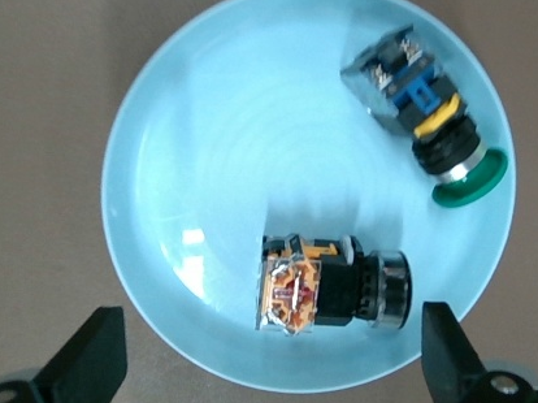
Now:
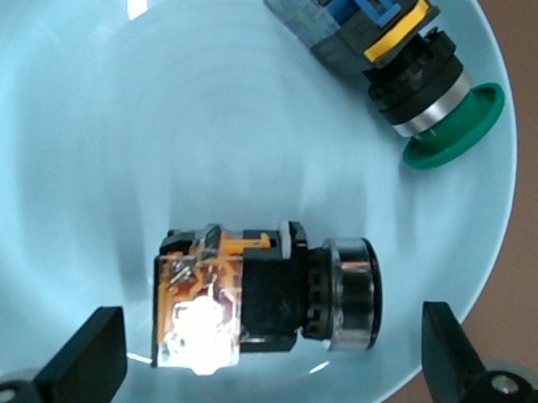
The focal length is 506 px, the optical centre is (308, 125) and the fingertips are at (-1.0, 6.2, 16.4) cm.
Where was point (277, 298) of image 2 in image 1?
[342, 290]
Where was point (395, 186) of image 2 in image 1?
[424, 214]
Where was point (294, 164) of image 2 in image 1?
[353, 195]
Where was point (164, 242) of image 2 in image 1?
[264, 246]
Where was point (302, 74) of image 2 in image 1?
[364, 132]
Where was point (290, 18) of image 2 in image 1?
[360, 95]
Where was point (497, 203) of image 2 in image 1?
[497, 234]
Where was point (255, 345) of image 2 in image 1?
[324, 320]
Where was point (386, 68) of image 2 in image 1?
[428, 143]
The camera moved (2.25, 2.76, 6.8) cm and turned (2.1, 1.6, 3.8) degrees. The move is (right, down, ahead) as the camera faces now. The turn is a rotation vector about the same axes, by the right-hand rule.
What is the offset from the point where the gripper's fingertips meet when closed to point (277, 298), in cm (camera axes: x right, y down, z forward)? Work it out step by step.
Match in image 1: (342, 290)
Lens distortion: small
Corrected for the turn = (342, 290) rotated by (-2.1, -1.6, -3.8) degrees = (340, 308)
Shift in x = 340 - 277 = 63 px
Pixels from centre = 340 - 308 = 32 px
Depth = (focal length * move right - pixels from centre * move ahead) / shift = (506 * 2.25 - 32 * 6.8) / 63 = (1138.5 - 217.6) / 63 = 920.9 / 63 = 14.6 cm
Right of the camera = (x - centre x) * depth / focal length = (277 - 308) * 14.6 / 506 = -0.9 cm
Down from the camera = (y - centre y) * depth / focal length = (298 - 125) * 14.6 / 506 = 5.0 cm
From the fingertips = (right, down, depth) - fingertips = (-0.9, 5.0, 14.6) - (-1.0, 6.2, 16.4) = (0.1, -1.2, -1.8) cm
Between the fingers? maybe
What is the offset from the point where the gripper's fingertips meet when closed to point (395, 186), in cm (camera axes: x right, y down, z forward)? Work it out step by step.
Match in image 1: (424, 214)
Lens distortion: small
Corrected for the turn = (424, 214) rotated by (-2.1, -1.6, -3.8) degrees = (416, 225)
Shift in y = 225 - 186 = 39 px
Pixels from centre = 225 - 125 = 100 px
Depth = (focal length * move down - pixels from centre * move ahead) / shift = (506 * 2.76 - 100 * 6.8) / 39 = (1396.56 - 680) / 39 = 716.56 / 39 = 18.4 cm
Right of the camera = (x - centre x) * depth / focal length = (395 - 308) * 18.4 / 506 = 3.2 cm
Down from the camera = (y - centre y) * depth / focal length = (186 - 125) * 18.4 / 506 = 2.2 cm
From the fingertips = (right, down, depth) - fingertips = (3.2, 2.2, 18.4) - (-1.0, 6.2, 16.4) = (4.2, -4.0, 2.0) cm
Between the fingers? no
